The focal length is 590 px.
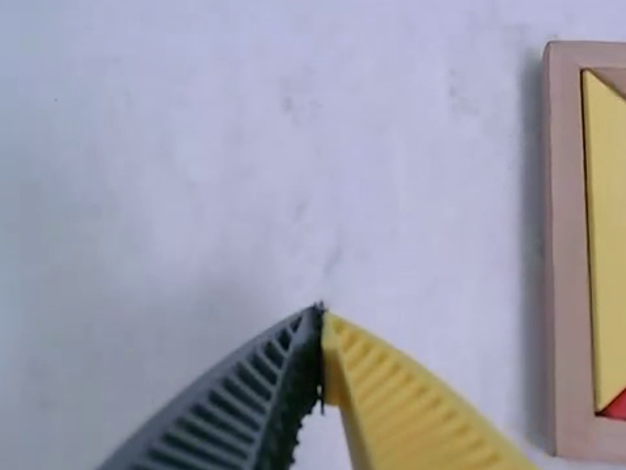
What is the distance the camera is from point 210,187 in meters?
0.162

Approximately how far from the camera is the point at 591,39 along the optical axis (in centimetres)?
16.4

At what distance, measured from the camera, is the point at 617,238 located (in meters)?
0.139

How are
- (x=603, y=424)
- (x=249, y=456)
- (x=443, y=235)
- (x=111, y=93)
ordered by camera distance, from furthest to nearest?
(x=111, y=93) > (x=443, y=235) > (x=603, y=424) > (x=249, y=456)

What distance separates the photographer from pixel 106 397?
0.493 feet

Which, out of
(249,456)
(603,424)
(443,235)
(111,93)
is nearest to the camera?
(249,456)

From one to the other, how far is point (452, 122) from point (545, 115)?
24 millimetres

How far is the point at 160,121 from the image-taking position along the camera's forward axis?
6.69 inches

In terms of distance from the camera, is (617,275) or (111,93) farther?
(111,93)

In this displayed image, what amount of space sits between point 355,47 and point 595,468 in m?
0.124

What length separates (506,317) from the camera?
0.474 ft

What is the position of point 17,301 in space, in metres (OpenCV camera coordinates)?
(-0.077, 0.017, 0.161)

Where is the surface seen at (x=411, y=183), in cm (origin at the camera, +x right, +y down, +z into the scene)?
(2.6, -1.4, 15.7)

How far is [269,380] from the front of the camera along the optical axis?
0.109 m

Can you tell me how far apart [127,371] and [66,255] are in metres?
0.036

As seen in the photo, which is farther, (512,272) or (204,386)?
(512,272)

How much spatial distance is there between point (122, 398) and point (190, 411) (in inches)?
2.33

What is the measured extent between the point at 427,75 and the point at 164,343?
0.331ft

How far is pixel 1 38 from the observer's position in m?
0.185

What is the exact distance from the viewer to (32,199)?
6.63 inches

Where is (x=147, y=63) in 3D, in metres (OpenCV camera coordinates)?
(-0.048, -0.050, 0.176)

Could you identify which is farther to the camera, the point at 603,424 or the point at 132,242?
the point at 132,242

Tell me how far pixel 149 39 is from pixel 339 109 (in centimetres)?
6.2
